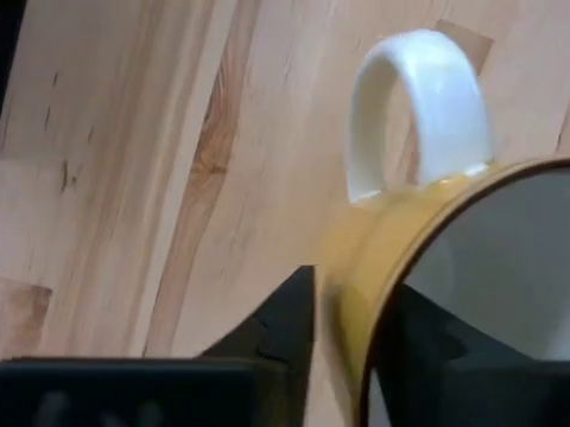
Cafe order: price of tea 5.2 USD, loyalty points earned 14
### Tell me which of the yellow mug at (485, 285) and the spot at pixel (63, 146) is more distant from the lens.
spot at pixel (63, 146)

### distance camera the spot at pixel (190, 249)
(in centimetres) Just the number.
17.9

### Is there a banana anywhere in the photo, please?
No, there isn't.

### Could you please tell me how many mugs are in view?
There is one mug in view.

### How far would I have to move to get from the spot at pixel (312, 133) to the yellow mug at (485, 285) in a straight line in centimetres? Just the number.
10.3

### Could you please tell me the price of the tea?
The price of the tea is 5.2 USD.

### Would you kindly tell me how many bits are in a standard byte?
Eight bits

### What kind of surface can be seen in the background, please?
A light wooden surface

